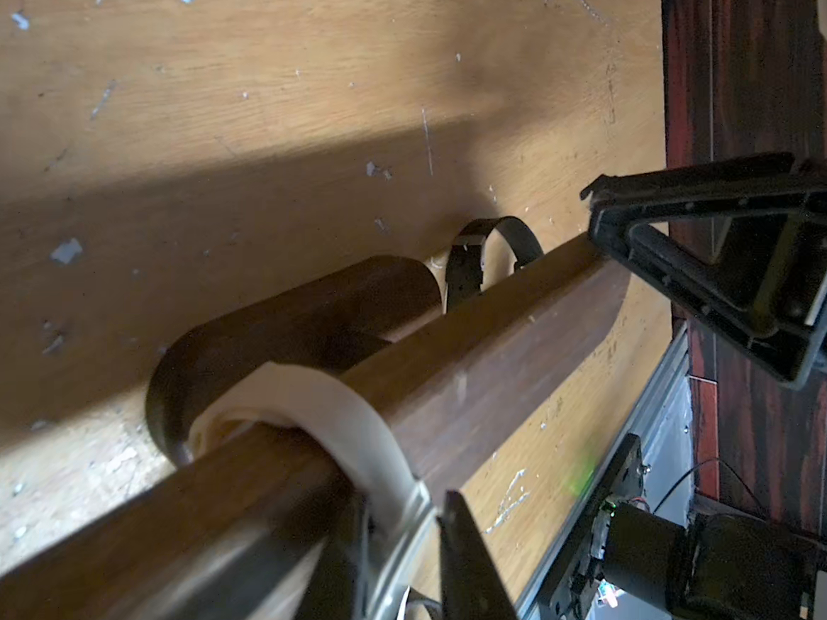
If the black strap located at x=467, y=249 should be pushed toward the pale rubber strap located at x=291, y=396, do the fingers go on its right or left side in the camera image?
right

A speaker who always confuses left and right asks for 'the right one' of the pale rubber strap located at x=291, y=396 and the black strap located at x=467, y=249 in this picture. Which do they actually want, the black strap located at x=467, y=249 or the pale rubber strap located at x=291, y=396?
the pale rubber strap

